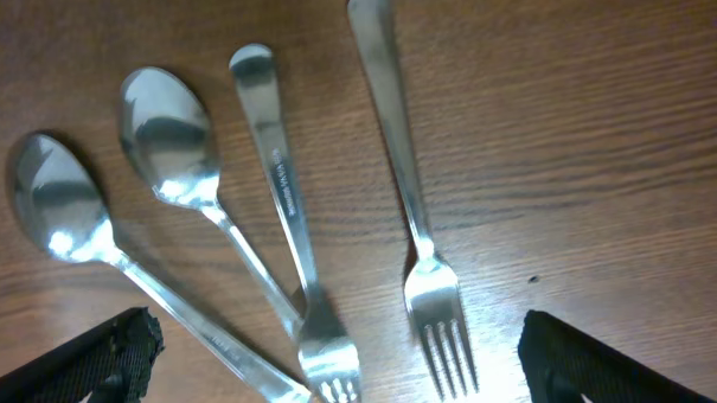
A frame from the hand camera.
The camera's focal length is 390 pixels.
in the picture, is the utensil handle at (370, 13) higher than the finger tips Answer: Yes
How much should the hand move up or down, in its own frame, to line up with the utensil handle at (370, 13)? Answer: Up 0.071 meters
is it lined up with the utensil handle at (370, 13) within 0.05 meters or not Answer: No
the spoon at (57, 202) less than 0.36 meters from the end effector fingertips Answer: Yes
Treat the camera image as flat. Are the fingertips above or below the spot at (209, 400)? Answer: Above
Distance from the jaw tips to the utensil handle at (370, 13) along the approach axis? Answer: 0.114 meters
